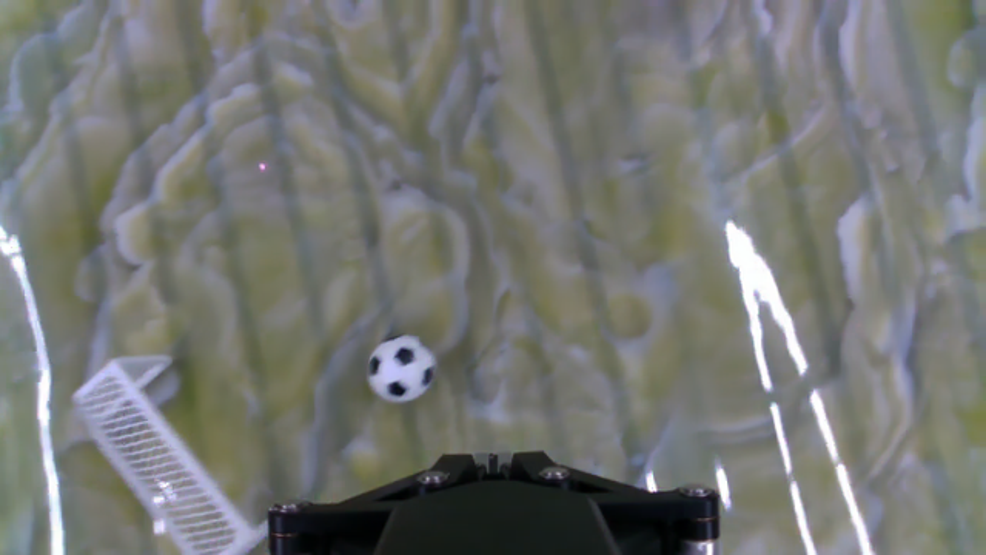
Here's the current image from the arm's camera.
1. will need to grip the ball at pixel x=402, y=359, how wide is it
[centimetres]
3.5 centimetres.
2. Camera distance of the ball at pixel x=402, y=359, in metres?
0.368 metres.
